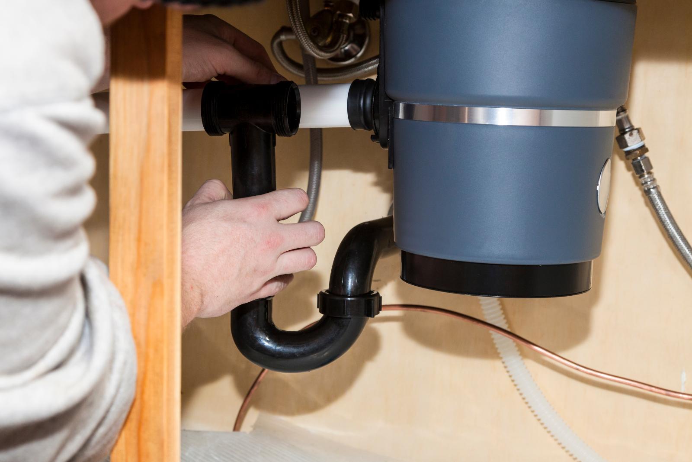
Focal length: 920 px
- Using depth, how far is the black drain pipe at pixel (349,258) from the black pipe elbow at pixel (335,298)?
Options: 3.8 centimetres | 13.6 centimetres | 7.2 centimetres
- 3.8 centimetres
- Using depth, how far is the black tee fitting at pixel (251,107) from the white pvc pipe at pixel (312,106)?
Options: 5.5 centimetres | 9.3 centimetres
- 5.5 centimetres
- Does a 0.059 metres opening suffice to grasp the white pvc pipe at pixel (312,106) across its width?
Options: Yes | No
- Yes
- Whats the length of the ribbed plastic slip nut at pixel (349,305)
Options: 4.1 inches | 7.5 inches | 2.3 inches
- 2.3 inches
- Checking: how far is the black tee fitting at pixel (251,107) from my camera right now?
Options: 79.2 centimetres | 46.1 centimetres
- 79.2 centimetres
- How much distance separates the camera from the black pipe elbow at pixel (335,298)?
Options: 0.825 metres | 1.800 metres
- 0.825 metres
